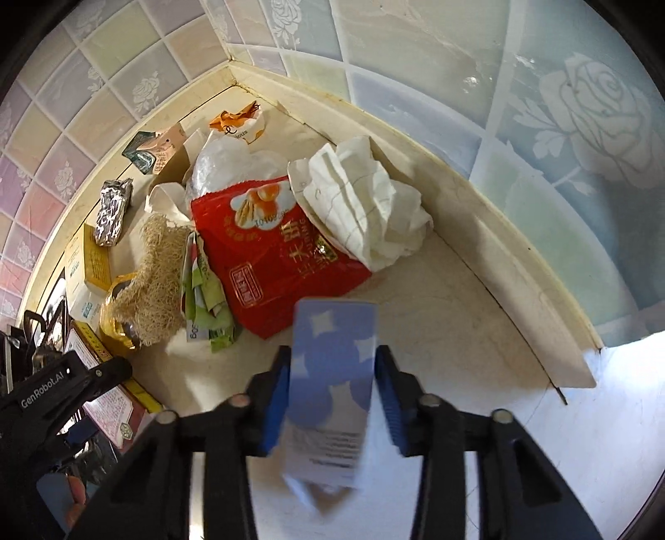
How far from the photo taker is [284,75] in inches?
7.21

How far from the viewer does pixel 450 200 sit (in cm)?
11.7

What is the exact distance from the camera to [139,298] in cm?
12.6

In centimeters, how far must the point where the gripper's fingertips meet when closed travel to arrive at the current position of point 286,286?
4.4

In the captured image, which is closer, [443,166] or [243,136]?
[443,166]

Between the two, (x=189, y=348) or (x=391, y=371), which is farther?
(x=189, y=348)

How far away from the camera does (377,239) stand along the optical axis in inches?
3.71

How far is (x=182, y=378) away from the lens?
15.0 centimetres

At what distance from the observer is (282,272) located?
5.21 inches

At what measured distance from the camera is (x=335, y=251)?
0.134 meters

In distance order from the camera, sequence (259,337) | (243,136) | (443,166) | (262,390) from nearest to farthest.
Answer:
(262,390)
(443,166)
(259,337)
(243,136)

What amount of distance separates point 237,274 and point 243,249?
0.55 inches

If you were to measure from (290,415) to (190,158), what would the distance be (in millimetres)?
210

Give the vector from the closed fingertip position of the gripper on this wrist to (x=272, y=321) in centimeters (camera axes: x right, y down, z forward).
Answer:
(-3.5, -1.6, 0.8)

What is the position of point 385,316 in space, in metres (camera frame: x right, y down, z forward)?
(0.030, 0.018, 0.140)

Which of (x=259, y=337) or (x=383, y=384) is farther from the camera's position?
(x=259, y=337)

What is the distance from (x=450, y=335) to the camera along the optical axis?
0.424ft

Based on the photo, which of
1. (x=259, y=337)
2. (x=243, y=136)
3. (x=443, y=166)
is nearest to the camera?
(x=443, y=166)

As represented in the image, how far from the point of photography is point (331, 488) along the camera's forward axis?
0.112 m

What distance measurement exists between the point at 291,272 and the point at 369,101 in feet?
0.381

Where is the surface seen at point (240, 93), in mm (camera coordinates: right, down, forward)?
(-131, -272, 267)

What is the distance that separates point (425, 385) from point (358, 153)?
119 mm

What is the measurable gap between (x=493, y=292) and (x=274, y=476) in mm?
171

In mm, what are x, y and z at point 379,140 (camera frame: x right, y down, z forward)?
(28, -88, 135)

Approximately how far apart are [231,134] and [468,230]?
0.710 ft

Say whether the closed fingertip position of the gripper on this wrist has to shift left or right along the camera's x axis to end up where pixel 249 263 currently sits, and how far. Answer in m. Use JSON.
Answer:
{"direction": "left", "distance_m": 0.046}

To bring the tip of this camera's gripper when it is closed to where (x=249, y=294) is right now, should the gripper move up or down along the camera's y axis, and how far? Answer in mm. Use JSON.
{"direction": "up", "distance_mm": 31}
